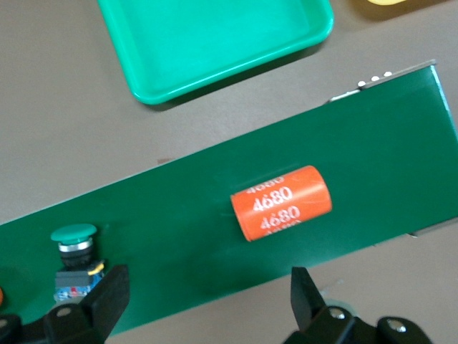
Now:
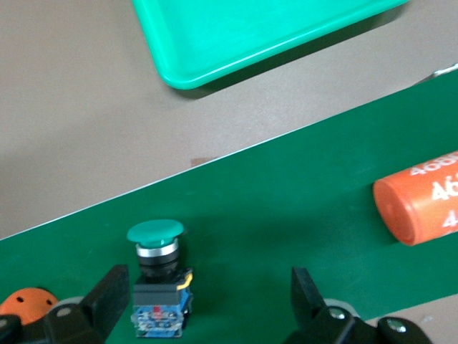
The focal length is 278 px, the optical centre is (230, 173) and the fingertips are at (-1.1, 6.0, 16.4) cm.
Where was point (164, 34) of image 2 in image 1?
[135, 58]
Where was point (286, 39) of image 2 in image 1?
[232, 66]
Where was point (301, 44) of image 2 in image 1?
[244, 70]
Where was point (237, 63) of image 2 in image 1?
[193, 84]
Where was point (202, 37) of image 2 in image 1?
[167, 62]
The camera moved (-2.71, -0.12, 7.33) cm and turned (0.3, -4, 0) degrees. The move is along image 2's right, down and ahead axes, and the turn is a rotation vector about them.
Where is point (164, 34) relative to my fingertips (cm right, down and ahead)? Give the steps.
Same point in image 1: (135, 58)
Lens distortion: small
With the camera's turn undone = (135, 58) rotated by (-0.3, 4, 0) degrees = (156, 62)
Disparity in y = 62 - 34 = 28 px
Pixels from centre = 62 - 173 = -111 px
Depth = (focal length * move down - pixels from centre * move ahead) / disparity = (278 * (-0.12) - (-111) * 7.33) / 28 = (-33.36 - (-813.63)) / 28 = 780.27 / 28 = 27.9 cm
Right of the camera ≈ -6.8 cm
Down from the camera ≈ -14.1 cm
Offset = (right, down, depth) - fingertips = (-6.8, -14.1, 27.9) - (-1.1, 6.0, 16.4) = (-5.7, -20.1, 11.5) cm
Between the fingers? no
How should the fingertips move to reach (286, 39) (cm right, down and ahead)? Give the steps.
Same point in image 1: (232, 66)
Lens distortion: small
With the camera's turn undone = (232, 66) rotated by (-0.3, 4, 0) degrees = (251, 67)
Disparity in x = 251 - 286 = -35 px
Pixels from centre = 251 - 230 = 21 px
Depth = (focal length * move right - pixels from centre * move ahead) / disparity = (278 * (-2.71) - 21 * 7.33) / (-35) = (-753.38 - 153.93) / (-35) = -907.31 / (-35) = 25.9 cm
Right of the camera = (x - centre x) * depth / focal length = (286 - 230) * 25.9 / 278 = 5.2 cm
Down from the camera = (y - centre y) * depth / focal length = (39 - 173) * 25.9 / 278 = -12.5 cm
Offset = (right, down, depth) - fingertips = (5.2, -12.5, 25.9) - (-1.1, 6.0, 16.4) = (6.3, -18.5, 9.5) cm
Between the fingers? no
